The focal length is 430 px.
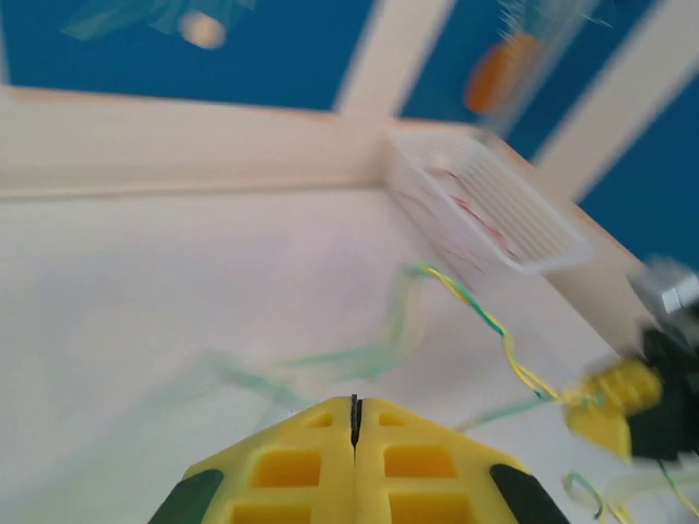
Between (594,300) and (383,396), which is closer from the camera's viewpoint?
(383,396)

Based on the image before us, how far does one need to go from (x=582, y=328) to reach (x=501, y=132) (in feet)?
1.392

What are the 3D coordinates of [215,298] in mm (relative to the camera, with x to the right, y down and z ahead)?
(-156, 43, 497)

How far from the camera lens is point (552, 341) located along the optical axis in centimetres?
68.4

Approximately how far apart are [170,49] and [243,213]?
0.738 feet

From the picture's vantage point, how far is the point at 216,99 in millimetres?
552

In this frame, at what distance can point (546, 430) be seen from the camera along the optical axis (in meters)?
0.546

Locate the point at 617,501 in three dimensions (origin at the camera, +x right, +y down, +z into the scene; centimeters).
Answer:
(32.1, 28.8, 51.0)

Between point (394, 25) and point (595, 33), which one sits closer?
point (394, 25)

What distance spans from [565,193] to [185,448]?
0.767 metres

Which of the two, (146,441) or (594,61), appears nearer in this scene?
(146,441)

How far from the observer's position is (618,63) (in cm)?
71.9

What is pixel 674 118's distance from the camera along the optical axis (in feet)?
2.203

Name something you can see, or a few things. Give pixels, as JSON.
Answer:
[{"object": "blurred green wire", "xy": [329, 359]}]

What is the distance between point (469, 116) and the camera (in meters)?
0.865

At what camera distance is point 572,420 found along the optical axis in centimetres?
29.1

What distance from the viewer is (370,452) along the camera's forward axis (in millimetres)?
68

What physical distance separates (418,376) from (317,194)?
0.347 metres
